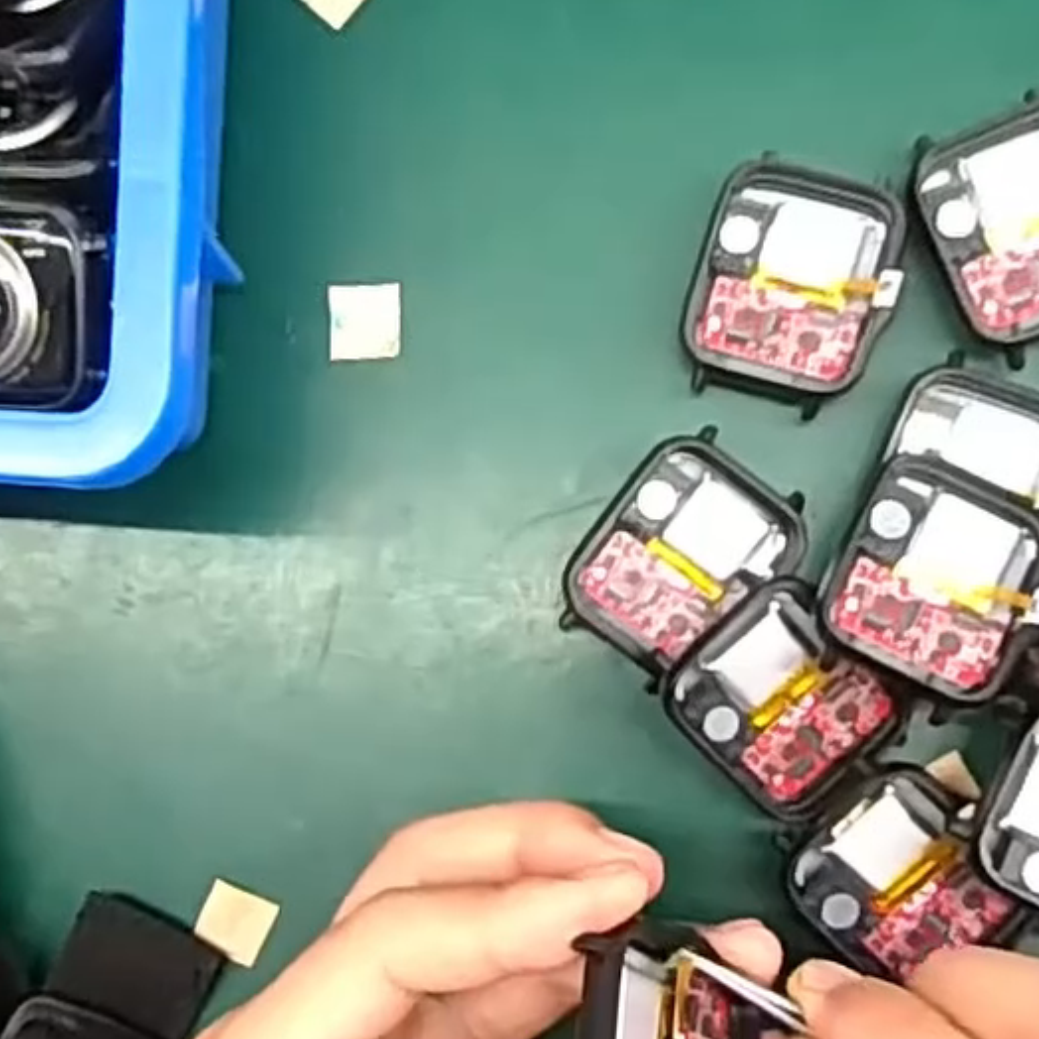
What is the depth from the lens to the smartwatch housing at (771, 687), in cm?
24.5
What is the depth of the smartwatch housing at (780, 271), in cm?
25.0
